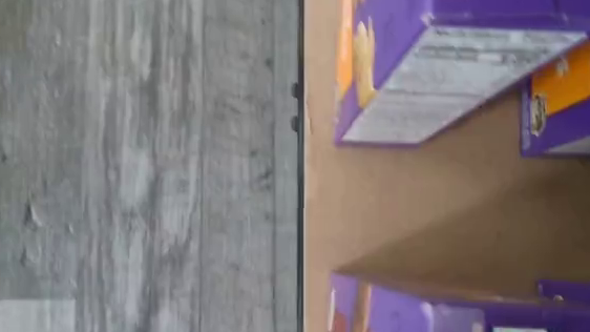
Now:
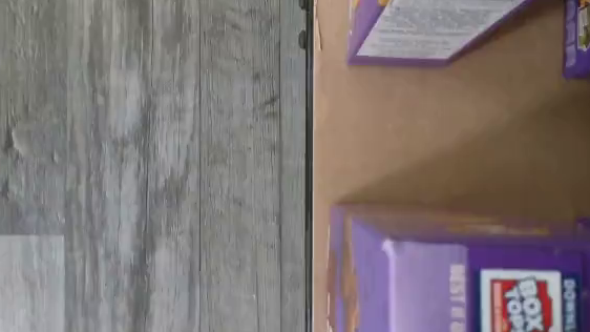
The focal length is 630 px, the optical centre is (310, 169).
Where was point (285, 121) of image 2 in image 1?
[278, 192]
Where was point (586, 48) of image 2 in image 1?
[538, 133]
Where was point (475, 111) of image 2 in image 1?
[444, 187]
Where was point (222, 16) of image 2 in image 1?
[222, 101]
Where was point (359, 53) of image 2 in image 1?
[344, 137]
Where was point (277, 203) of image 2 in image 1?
[271, 267]
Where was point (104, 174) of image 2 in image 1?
[114, 243]
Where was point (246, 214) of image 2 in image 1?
[242, 278]
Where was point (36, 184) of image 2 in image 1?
[52, 252]
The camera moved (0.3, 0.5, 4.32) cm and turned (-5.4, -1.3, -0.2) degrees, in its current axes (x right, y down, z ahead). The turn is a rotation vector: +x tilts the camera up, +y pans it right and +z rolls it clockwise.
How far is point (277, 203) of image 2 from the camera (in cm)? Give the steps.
Same point in image 1: (271, 267)
Lens distortion: small
Corrected for the turn = (271, 267) rotated by (5.4, 1.3, 0.2) degrees = (285, 207)
Parallax in x = 285 - 277 = 8 px, too small to triangulate
Estimated depth ≈ 37.2 cm
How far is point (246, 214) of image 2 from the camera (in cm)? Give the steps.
Same point in image 1: (242, 278)
Lens distortion: small
Corrected for the turn = (242, 278) rotated by (5.4, 1.3, 0.2) degrees = (257, 217)
Parallax in x = 257 - 246 = 11 px
Pixels from centre = 257 - 310 = -53 px
Depth = (focal length × move right - pixels from centre × move ahead) / parallax = (630 × 0.3 - (-53) × 4.32) / 11 = (189 - (-228.96)) / 11 = 417.96 / 11 = 38.0 cm
